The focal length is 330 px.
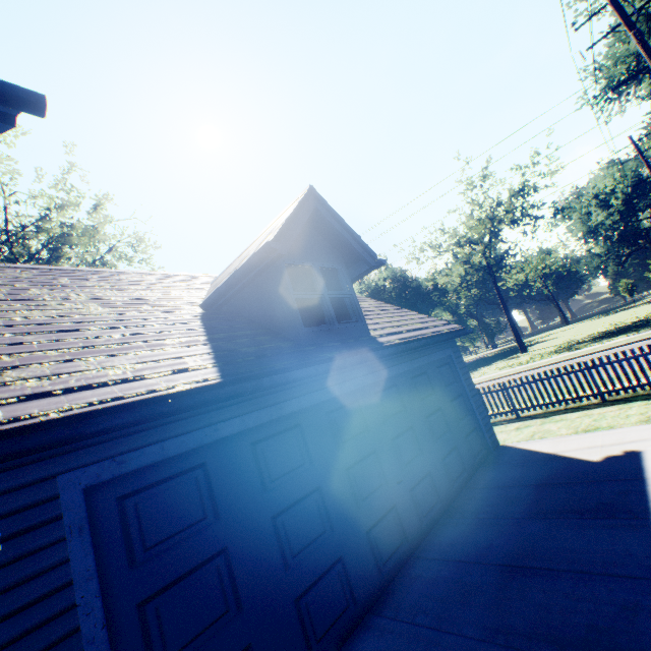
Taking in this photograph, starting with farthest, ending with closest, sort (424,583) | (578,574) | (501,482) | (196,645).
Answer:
1. (501,482)
2. (424,583)
3. (578,574)
4. (196,645)

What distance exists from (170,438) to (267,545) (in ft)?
5.60

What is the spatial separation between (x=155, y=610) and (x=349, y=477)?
288 cm

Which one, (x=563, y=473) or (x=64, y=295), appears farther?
(x=563, y=473)

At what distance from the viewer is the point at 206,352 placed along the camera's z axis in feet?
15.1

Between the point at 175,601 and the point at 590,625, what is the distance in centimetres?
401

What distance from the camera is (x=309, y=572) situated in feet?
13.3

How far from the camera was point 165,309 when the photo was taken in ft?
20.4

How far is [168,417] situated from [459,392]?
7651mm

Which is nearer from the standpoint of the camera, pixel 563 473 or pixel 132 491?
pixel 132 491

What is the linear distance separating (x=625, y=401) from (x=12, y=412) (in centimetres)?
1302

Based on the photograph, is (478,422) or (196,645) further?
(478,422)

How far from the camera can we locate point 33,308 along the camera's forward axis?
16.4ft

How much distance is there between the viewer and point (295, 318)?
580 cm

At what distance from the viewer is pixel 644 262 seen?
261ft

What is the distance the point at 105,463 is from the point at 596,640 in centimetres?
485

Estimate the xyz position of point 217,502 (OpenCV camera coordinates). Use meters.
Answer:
(-1.20, 1.97, 3.61)

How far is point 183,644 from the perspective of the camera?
2967 millimetres

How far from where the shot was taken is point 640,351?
9422 millimetres

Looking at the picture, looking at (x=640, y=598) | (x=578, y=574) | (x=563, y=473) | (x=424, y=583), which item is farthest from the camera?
(x=563, y=473)

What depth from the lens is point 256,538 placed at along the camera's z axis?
12.3 feet

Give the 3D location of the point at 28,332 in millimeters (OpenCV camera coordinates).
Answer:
(-3811, 85, 4184)

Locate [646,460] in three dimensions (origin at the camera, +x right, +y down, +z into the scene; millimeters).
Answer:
(5708, 2397, 5789)
